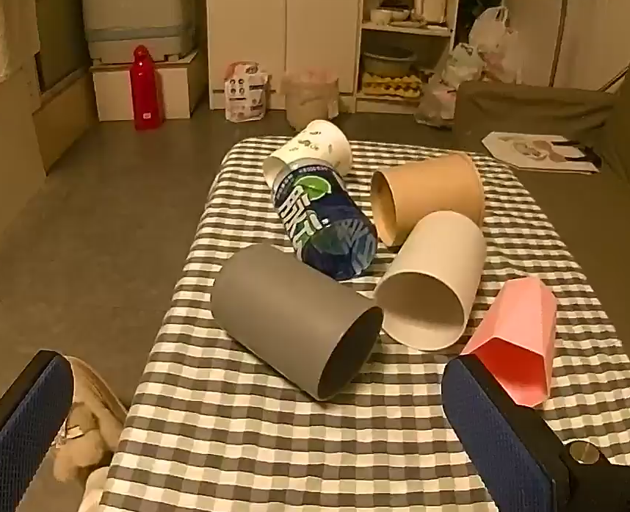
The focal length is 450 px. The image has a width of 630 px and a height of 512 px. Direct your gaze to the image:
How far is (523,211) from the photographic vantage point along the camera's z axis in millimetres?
507

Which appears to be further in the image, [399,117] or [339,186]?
[399,117]

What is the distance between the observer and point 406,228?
1.297 feet

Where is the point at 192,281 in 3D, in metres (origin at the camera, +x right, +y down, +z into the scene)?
(-0.102, 0.022, 0.367)

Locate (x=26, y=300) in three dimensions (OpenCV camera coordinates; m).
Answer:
(-0.735, 0.125, 0.988)

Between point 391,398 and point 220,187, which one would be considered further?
point 220,187

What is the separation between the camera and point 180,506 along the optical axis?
217 mm

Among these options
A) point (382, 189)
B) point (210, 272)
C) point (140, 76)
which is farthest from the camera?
point (140, 76)

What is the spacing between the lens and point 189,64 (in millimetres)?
1853

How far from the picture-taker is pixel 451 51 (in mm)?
1996

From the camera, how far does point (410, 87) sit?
2117 millimetres

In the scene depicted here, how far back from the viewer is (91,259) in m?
1.14

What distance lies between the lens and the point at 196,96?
202.3cm

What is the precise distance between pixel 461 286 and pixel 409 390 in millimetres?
79

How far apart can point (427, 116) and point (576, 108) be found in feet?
2.95

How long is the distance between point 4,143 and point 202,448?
1.38 m

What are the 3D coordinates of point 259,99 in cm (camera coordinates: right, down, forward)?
(-24.3, -71.0, 196.0)

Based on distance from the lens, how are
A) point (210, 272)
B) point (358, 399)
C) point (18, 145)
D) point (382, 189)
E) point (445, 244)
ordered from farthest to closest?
1. point (18, 145)
2. point (382, 189)
3. point (210, 272)
4. point (445, 244)
5. point (358, 399)

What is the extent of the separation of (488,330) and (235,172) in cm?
35.9

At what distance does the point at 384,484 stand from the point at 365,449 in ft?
0.09

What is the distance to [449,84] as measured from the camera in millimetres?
1966

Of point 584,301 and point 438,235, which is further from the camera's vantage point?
point 584,301

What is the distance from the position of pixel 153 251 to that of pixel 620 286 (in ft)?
3.77
